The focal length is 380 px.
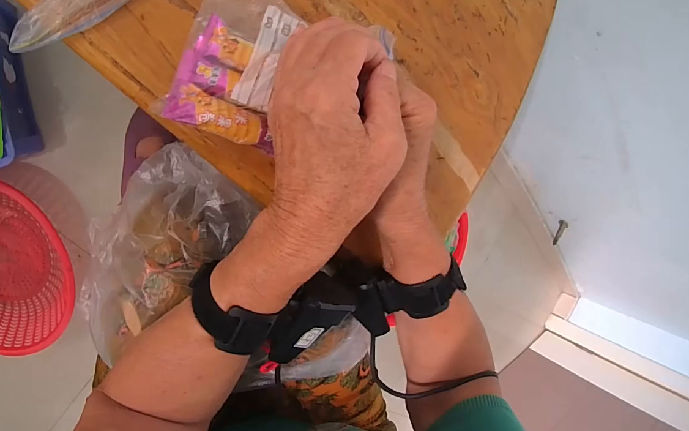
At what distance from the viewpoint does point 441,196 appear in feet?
1.220

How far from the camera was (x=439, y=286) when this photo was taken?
28.7 cm

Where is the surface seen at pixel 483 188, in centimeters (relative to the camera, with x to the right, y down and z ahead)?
(43.3, -6.7, 110.6)

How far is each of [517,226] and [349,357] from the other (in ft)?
3.517

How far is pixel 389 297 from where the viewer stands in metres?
0.311

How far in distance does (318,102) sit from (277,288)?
4.17 inches

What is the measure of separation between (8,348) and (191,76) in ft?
2.347

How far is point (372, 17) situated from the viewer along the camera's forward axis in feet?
0.941

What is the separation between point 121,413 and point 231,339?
0.346ft

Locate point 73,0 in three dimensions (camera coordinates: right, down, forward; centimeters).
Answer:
(-16.6, -13.3, 16.1)

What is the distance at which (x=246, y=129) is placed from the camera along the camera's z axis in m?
0.233

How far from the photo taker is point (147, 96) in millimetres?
222

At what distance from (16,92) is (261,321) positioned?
62.8 centimetres

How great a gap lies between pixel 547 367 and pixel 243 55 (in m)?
1.643

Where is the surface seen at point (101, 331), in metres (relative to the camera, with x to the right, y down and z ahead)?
(-0.210, 0.115, 0.277)

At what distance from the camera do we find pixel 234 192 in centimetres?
28.5

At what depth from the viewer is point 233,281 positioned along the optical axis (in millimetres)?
212

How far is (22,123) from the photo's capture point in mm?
469
